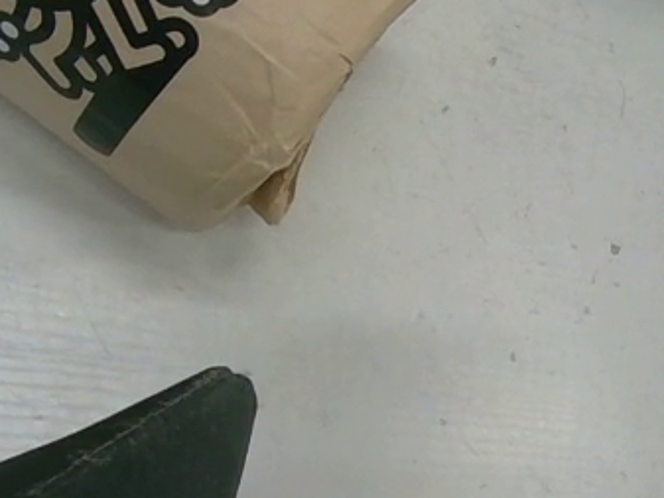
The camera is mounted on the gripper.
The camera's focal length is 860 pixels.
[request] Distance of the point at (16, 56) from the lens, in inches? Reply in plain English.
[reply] The depth of the point at (16, 56) is 7.7 inches.
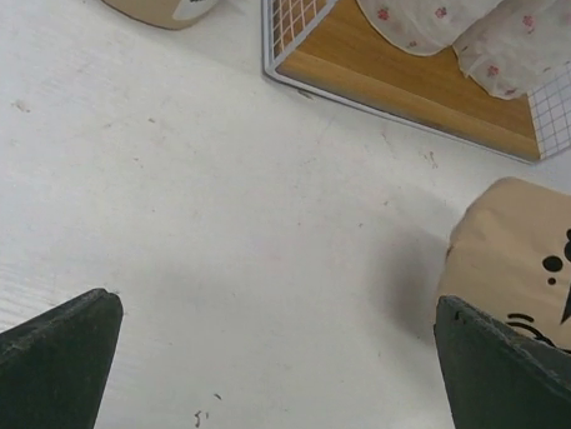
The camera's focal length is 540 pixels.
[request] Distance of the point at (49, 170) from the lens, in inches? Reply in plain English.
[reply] The depth of the point at (49, 170) is 11.4 inches.
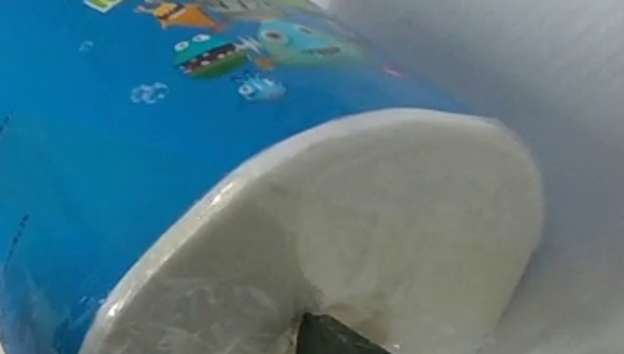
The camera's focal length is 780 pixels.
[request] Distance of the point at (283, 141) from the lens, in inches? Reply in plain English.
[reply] The depth of the point at (283, 141) is 4.7 inches.
